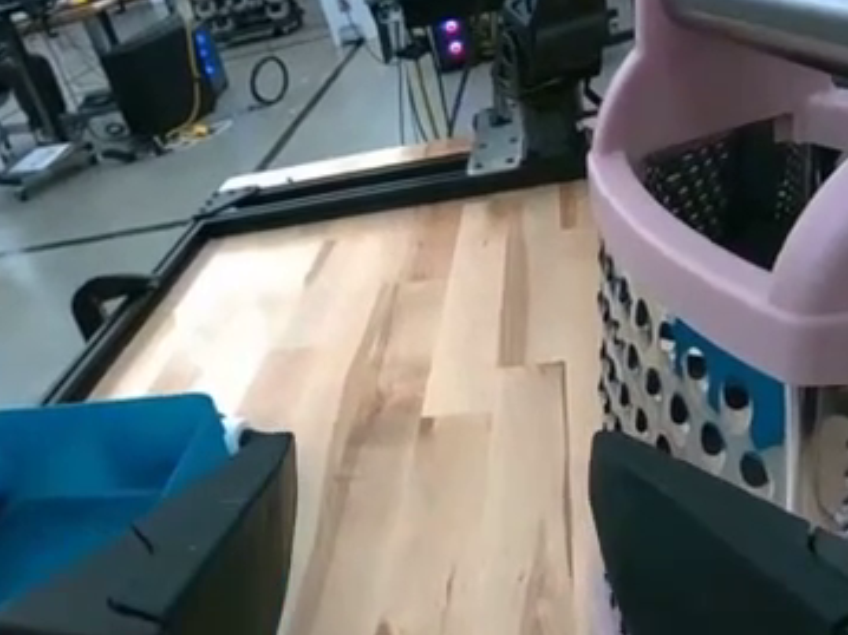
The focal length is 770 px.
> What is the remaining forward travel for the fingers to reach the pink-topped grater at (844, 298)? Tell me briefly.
2.7 cm forward.
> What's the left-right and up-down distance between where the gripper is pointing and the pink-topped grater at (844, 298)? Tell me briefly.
Roughly 6.9 cm to the right and 1.5 cm up.
